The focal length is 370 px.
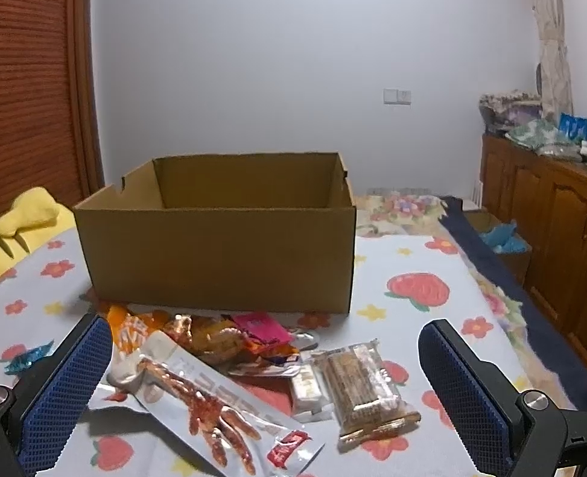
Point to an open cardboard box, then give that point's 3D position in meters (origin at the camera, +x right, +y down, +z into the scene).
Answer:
[221, 257], at (-0.072, 0.020, 0.368)

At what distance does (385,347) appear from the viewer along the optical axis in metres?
0.34

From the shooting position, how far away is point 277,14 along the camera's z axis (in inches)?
74.15

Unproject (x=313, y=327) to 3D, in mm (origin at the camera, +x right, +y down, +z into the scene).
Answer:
(21, 91, 373)

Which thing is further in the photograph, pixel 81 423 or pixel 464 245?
pixel 464 245

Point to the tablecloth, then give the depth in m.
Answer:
(426, 293), 0.417 m

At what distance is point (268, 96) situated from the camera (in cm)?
209.3

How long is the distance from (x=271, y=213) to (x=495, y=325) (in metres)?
0.26

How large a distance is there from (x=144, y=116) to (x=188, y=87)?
35.9cm

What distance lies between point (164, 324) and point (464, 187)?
2.31 metres

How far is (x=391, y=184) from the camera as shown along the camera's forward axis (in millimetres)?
2282

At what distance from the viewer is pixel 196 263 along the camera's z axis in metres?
0.37

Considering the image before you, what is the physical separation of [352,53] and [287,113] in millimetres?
537

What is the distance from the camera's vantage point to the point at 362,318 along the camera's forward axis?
15.19 inches

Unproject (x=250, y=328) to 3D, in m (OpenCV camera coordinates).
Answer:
(-0.040, 0.087, 0.351)

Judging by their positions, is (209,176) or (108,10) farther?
(108,10)

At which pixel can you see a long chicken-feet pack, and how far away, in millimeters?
(209, 414), 247 millimeters

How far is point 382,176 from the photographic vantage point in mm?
2264

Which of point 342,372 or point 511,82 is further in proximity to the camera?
point 511,82

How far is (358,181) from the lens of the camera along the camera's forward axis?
2.29 m
